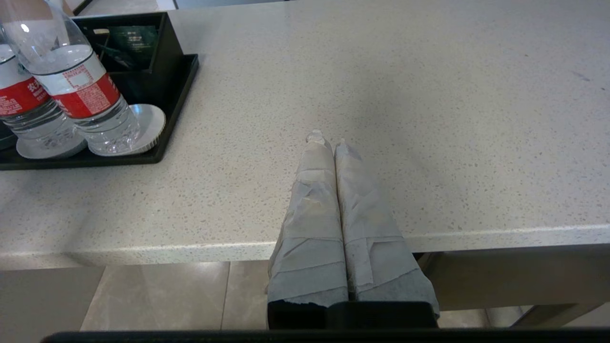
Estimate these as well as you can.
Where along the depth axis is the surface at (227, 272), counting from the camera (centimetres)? ~114.9cm
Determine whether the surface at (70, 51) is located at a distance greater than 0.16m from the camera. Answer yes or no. Yes
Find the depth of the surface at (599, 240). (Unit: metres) ~0.314m
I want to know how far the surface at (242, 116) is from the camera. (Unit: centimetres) ~43.9cm
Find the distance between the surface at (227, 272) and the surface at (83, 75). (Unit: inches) ~37.4in
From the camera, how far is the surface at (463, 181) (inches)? ~13.7in
